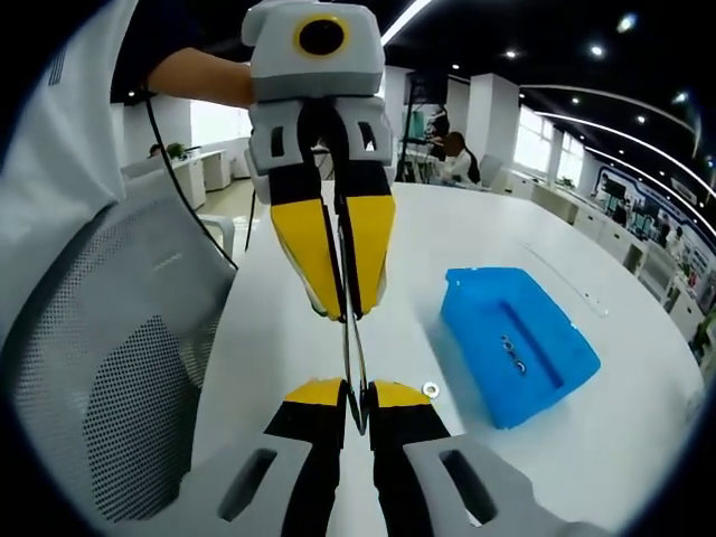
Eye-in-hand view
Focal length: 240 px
How far back from the lens is the spot at pixel (356, 448)?
A: 13.3 centimetres
B: 25.3 centimetres
C: 48.0 centimetres
D: 7.0 centimetres
Answer: A
How far is the spot at pixel (531, 380) from me, looking through this camera?
A: 33.4 centimetres
B: 4.5 centimetres
C: 8.8 centimetres
D: 17.2 centimetres
Answer: D
Which of these is closer to the viewer: the spot at pixel (535, 422) or the spot at pixel (326, 253)?
A: the spot at pixel (326, 253)
B: the spot at pixel (535, 422)
Answer: A
depth from camera for the spot at pixel (166, 368)
A: 22.8 centimetres
B: 15.1 centimetres
C: 10.0 centimetres
D: 34.6 centimetres
Answer: B
The spot at pixel (530, 133) is how far from the camera?
A: 353.7 centimetres
B: 556.8 centimetres
Answer: A
